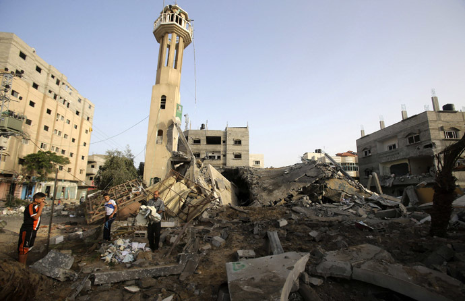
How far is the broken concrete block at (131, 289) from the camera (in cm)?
349.2
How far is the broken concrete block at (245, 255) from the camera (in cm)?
450.4
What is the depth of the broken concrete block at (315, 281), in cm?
332.6
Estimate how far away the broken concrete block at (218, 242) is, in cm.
568.0
